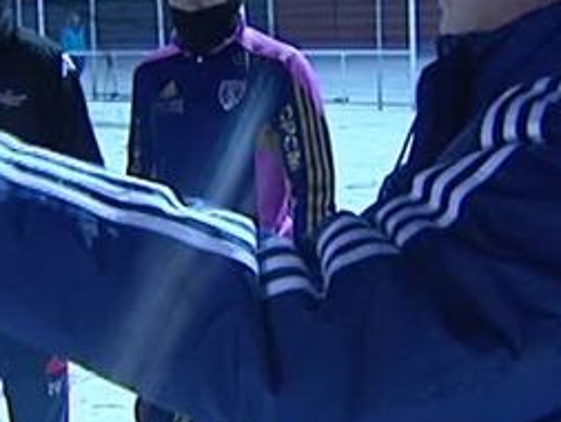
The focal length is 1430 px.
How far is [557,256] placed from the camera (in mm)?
1026

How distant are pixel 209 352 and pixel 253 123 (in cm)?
265

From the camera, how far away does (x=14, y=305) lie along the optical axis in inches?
41.8

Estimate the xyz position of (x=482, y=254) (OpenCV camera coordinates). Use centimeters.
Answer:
(14, 3, 103)

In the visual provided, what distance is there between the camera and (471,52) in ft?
4.32

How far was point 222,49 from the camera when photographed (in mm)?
3761

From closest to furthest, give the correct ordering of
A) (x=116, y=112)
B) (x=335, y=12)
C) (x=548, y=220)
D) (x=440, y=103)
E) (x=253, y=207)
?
1. (x=548, y=220)
2. (x=440, y=103)
3. (x=253, y=207)
4. (x=116, y=112)
5. (x=335, y=12)

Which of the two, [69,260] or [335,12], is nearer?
[69,260]

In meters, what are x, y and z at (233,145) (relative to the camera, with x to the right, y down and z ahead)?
(-0.12, -0.17, 3.68)

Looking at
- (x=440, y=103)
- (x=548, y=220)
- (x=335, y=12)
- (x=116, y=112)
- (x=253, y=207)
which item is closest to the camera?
(x=548, y=220)

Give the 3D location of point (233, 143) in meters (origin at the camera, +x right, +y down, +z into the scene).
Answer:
(-0.12, -0.17, 3.68)

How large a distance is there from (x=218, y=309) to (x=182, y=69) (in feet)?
9.10

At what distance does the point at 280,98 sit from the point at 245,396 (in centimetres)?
268

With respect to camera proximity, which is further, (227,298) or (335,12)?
(335,12)

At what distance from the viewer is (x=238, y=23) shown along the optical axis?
3.87 metres

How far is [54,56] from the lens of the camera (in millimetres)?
3721

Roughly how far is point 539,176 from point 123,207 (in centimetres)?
31

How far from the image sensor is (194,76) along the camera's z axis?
375cm

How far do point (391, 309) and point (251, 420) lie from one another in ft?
0.46

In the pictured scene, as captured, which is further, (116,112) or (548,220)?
(116,112)

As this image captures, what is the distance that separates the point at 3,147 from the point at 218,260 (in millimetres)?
195

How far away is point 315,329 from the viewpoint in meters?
1.04

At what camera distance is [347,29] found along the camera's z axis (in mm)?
26736
